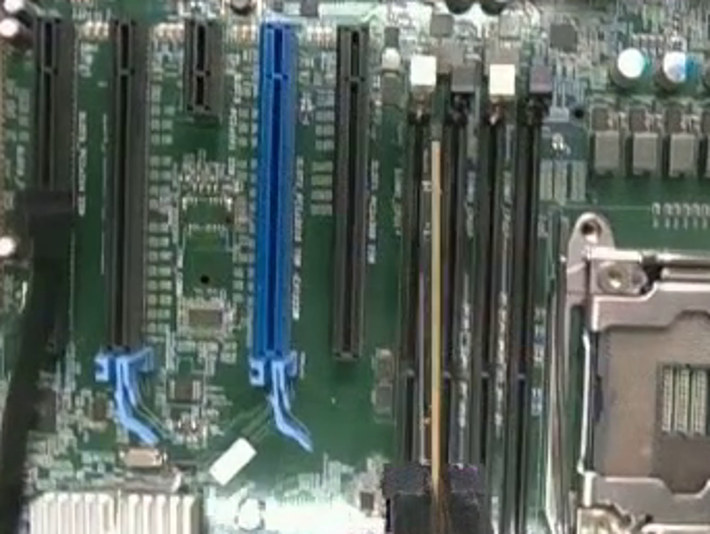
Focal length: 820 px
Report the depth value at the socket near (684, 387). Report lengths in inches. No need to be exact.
9
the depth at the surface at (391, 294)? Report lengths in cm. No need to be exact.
23
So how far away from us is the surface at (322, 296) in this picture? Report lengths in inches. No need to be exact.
9
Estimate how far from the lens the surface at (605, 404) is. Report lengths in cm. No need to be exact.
23
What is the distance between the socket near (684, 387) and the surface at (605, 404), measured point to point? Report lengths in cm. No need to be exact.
2
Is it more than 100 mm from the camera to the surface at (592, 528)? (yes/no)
yes
